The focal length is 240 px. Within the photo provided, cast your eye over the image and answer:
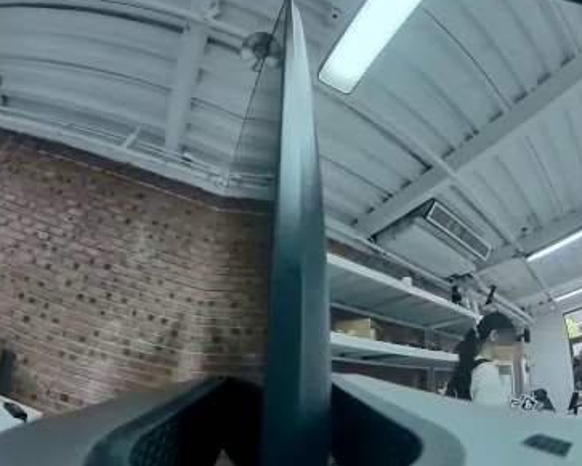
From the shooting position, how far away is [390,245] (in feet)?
7.93

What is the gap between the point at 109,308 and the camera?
117.4 centimetres

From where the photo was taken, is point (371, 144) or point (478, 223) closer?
point (371, 144)

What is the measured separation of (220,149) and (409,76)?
1540 mm

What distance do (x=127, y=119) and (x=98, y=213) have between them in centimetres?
91.3

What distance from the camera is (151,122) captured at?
5.816ft

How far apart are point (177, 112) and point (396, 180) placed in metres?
1.88

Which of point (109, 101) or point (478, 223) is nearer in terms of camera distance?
point (109, 101)

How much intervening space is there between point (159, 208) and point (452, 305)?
96.11 inches

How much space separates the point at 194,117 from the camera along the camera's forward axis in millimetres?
1758

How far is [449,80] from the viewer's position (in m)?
1.35

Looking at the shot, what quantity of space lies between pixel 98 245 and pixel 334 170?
75.97 inches

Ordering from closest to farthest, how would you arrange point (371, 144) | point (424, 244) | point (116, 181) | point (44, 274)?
1. point (44, 274)
2. point (116, 181)
3. point (371, 144)
4. point (424, 244)

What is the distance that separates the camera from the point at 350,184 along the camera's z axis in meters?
2.25

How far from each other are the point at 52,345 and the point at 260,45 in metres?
1.92

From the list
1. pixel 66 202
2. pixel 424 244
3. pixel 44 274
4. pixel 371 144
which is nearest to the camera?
pixel 44 274

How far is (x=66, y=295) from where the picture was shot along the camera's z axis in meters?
1.07

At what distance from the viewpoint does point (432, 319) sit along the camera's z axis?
2090 mm

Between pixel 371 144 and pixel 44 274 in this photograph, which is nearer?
pixel 44 274

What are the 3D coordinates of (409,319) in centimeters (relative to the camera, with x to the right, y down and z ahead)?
(116.6, 81.6, 215.1)

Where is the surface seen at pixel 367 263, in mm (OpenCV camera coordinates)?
(794, 304, 2433)

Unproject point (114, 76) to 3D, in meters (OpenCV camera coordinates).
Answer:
(-1.282, -1.229, 1.407)

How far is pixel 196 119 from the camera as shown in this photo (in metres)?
1.77
